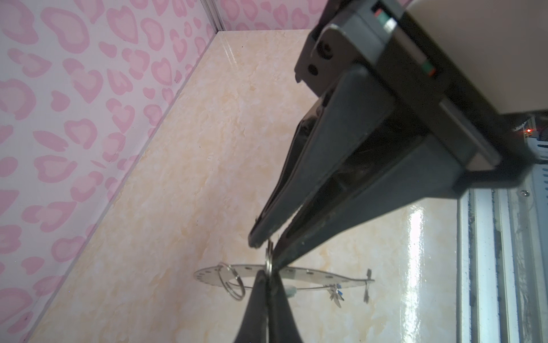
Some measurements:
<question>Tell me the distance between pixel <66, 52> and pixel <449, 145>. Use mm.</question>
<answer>617 millimeters</answer>
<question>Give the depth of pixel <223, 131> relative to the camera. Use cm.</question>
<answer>50.5 centimeters</answer>
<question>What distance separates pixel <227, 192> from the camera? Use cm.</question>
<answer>42.8 centimeters</answer>
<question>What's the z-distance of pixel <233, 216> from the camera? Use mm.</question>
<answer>402 millimeters</answer>
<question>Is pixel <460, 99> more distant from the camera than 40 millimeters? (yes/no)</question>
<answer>yes</answer>
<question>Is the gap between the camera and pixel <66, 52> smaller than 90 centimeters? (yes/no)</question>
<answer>yes</answer>
